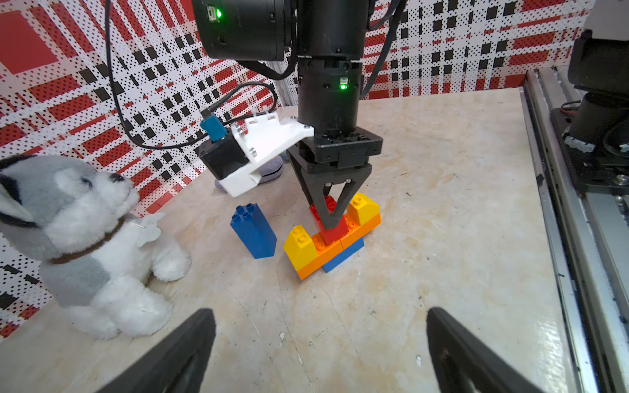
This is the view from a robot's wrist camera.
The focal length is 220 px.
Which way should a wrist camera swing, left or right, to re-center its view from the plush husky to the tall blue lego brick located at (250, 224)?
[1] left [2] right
[2]
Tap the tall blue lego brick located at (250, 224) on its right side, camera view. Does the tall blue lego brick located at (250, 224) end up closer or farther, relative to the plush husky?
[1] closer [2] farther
[1]
